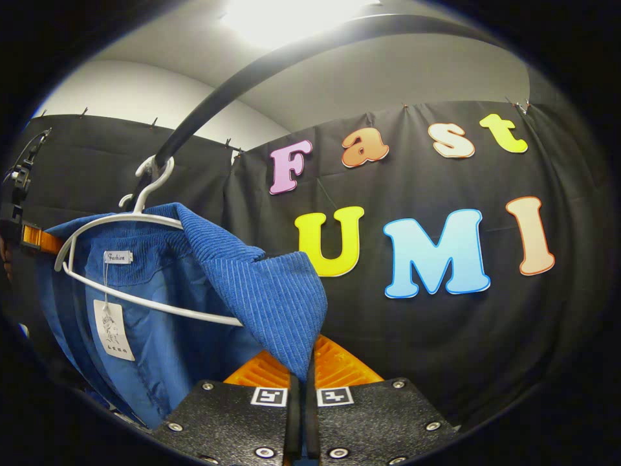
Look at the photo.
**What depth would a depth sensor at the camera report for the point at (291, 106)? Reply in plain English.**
The depth is 2.217 metres.

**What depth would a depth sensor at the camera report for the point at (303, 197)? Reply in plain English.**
The depth is 0.978 metres.

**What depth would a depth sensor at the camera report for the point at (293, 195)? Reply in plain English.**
The depth is 1.013 metres.

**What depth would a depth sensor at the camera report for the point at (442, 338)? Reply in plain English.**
The depth is 0.488 metres.

